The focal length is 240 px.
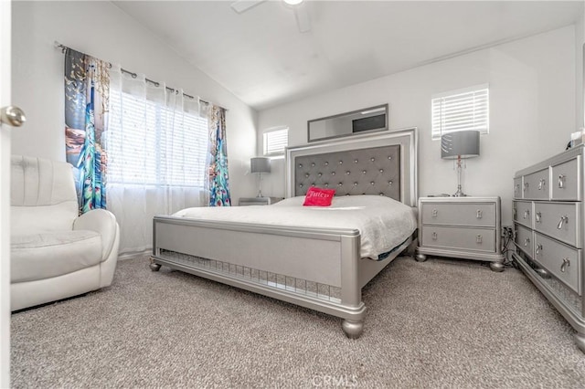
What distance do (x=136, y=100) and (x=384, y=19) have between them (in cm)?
281

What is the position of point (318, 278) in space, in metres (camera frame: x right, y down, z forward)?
(0.14, 0.45, 1.31)

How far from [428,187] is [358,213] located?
1.84 metres

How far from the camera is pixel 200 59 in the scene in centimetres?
332

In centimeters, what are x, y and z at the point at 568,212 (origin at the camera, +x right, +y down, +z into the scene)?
(143, 9, 127)

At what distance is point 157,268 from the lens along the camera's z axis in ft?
7.39

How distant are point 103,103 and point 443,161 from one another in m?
3.79

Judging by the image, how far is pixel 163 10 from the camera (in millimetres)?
2703

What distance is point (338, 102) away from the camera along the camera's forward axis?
3.59 meters

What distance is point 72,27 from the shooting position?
241 centimetres

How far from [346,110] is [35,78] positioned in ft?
11.0

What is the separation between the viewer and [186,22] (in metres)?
2.79

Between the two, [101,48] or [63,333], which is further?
[101,48]

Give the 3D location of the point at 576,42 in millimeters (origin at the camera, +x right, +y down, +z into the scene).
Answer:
(2583, -1385, 2225)

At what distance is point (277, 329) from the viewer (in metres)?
1.28

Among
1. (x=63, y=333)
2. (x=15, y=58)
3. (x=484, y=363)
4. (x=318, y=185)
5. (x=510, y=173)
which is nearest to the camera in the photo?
(x=484, y=363)

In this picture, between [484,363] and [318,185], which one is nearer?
[484,363]

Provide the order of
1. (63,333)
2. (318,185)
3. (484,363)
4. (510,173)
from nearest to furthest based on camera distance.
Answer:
(484,363) < (63,333) < (510,173) < (318,185)

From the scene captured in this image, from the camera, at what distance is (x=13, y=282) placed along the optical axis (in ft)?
4.72

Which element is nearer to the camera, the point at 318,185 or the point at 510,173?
the point at 510,173

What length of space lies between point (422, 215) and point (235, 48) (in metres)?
2.97

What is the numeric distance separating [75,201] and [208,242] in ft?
4.51

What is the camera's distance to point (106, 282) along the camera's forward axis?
1.77 m
